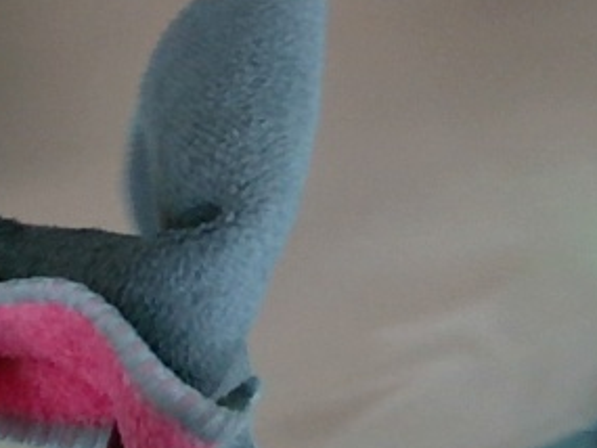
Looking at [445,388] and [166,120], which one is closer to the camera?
[166,120]

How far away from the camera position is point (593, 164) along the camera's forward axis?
2.784ft

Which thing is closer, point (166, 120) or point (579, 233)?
point (166, 120)

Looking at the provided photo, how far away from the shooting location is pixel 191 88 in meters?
0.151

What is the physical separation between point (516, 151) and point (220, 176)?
673 mm

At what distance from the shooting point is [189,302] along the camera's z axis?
133 millimetres

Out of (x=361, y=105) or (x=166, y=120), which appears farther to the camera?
(x=361, y=105)

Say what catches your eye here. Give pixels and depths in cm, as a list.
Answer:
- cloth (208, 187): 14.0 cm

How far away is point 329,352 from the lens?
2.643ft

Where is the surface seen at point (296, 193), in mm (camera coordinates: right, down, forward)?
(-1, -6, 147)

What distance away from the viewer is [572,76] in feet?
2.472

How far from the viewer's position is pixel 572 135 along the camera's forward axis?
0.803 metres

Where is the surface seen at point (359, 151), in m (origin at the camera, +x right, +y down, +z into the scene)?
(0.048, -0.060, 0.672)

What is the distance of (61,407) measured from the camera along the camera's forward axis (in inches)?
5.82

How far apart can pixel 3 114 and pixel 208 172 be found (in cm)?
39.7

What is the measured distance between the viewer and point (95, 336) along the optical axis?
0.129m

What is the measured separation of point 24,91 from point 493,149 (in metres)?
0.436
